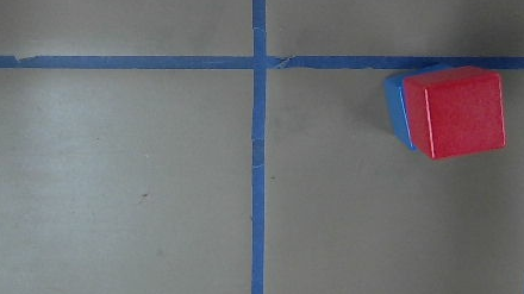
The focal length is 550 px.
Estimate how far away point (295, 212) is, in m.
0.478
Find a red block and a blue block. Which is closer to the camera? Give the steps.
Red block: pixel (455, 107), depth ≈ 37.7 cm
Blue block: pixel (394, 83), depth ≈ 43.0 cm
Comparison: 37.7 < 43.0
Closer to the camera: red block
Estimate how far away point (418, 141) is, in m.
0.407
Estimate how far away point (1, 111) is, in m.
0.447
